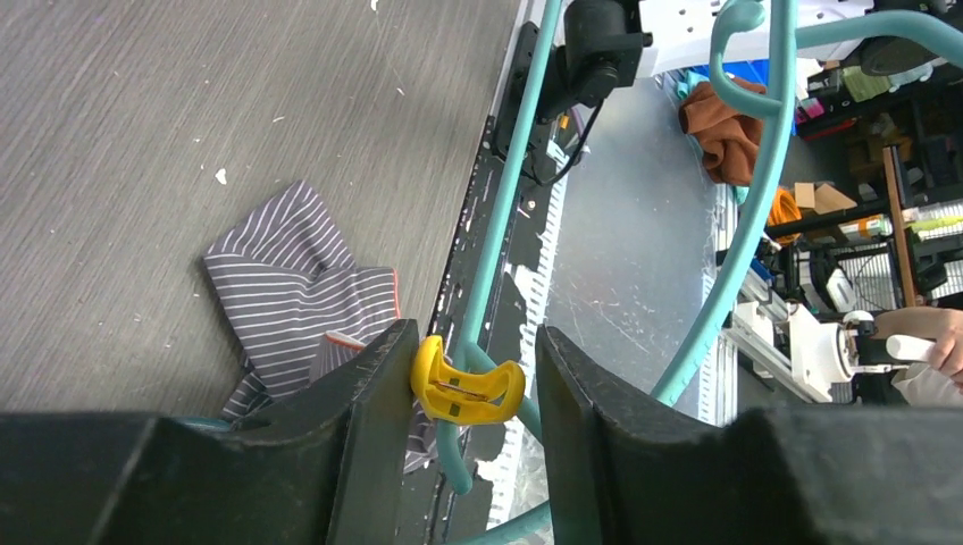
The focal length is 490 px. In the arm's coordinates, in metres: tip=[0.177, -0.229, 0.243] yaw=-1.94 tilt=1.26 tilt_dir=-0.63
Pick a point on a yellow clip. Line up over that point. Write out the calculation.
Yellow clip: at (455, 394)
Going straight down, the gripper lands at: (261, 379)
Error right in the picture ≈ -0.012 m (as if seen from straight overhead; perspective puts the point's pixel right of the landing spot)
Error up in the picture ≈ -0.020 m
Picture right, in the arm's axes = (cos(yaw), sin(yaw)) = (cos(-1.94), sin(-1.94)) = (-0.361, -0.933)
Picture up, in the arm's axes = (-sin(yaw), cos(yaw)) = (0.933, -0.361)
Move = error right * picture right + error up * picture up = -0.012 * (-0.361, -0.933) + (-0.020) * (0.933, -0.361) = (-0.014, 0.018) m
New position = tip + move = (0.177, -0.229) + (-0.014, 0.018) = (0.163, -0.211) m
Distance to move = sqrt((-0.014)^2 + 0.018^2) = 0.023 m
Lined up before the move (within 0.02 m)? 0.023 >= 0.02, so no
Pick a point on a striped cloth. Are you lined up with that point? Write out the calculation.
Striped cloth: at (309, 303)
Going straight down, the gripper lands at: (261, 379)
Error right in the picture ≈ 0.028 m
Error up in the picture ≈ 0.054 m
Picture right, in the arm's axes = (cos(yaw), sin(yaw)) = (cos(-1.94), sin(-1.94)) = (-0.361, -0.933)
Picture up, in the arm's axes = (-sin(yaw), cos(yaw)) = (0.933, -0.361)
Move = error right * picture right + error up * picture up = 0.028 * (-0.361, -0.933) + 0.054 * (0.933, -0.361) = (0.040, -0.046) m
New position = tip + move = (0.177, -0.229) + (0.040, -0.046) = (0.217, -0.275) m
Distance to move = sqrt(0.040^2 + (-0.046)^2) = 0.061 m
Lined up (within 0.02 m)? 0.061 >= 0.02, so no
